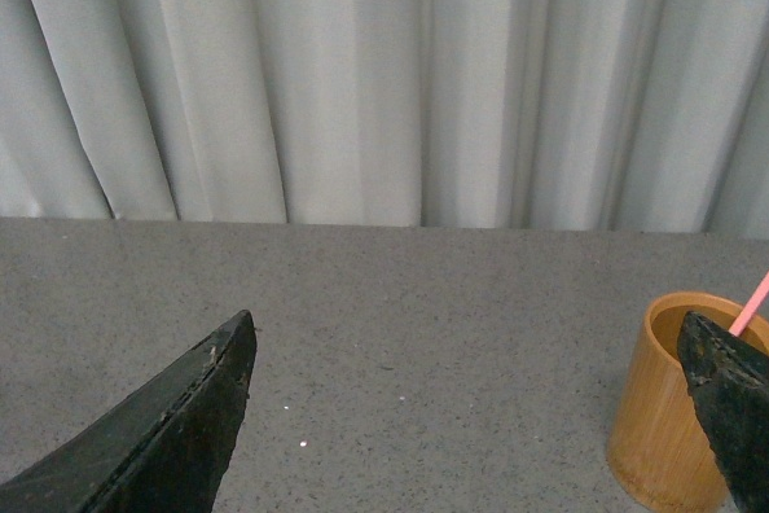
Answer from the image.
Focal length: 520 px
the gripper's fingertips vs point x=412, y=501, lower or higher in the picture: higher
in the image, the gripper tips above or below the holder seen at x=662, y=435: above
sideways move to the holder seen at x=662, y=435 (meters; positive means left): -0.144
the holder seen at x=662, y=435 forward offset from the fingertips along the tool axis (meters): 0.127
